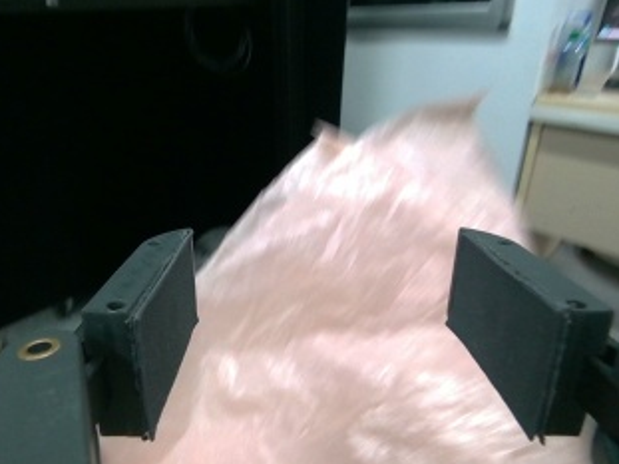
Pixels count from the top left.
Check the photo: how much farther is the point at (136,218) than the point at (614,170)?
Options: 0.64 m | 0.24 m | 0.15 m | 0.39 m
0.24 m
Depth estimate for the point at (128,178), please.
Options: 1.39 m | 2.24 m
1.39 m
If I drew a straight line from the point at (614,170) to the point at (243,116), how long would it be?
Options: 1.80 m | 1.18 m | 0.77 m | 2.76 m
1.18 m
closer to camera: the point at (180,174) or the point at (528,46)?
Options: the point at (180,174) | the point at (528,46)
the point at (528,46)
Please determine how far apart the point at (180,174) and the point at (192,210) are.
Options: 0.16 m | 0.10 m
0.16 m
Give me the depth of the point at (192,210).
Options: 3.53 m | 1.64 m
1.64 m
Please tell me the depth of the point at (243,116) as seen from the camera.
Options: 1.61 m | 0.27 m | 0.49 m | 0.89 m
1.61 m
